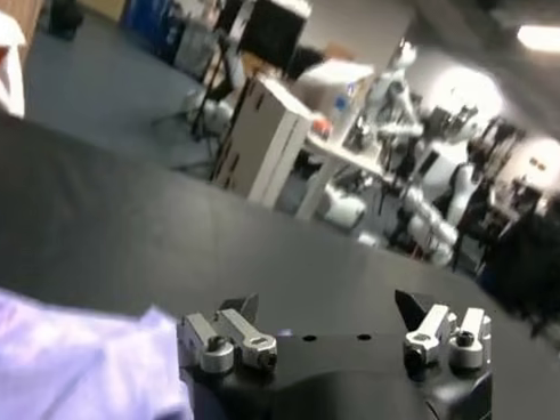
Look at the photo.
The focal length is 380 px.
the shirt at (53, 358) camera range ... 0.7 feet
depth reading for the spot at pixel (428, 252) ... 7.2 feet
greater camera distance (the spot at pixel (553, 101), the spot at pixel (151, 389)) ... the spot at pixel (553, 101)
the spot at pixel (100, 253) z-depth ... 1.3 feet
camera-to-spot at pixel (502, 62) distance ... 18.3 feet
the spot at pixel (390, 33) depth ... 22.3 feet
the spot at pixel (519, 257) camera distance ... 8.4 feet
the spot at pixel (151, 389) to the shirt at (53, 358) straight line ... 0.2 feet
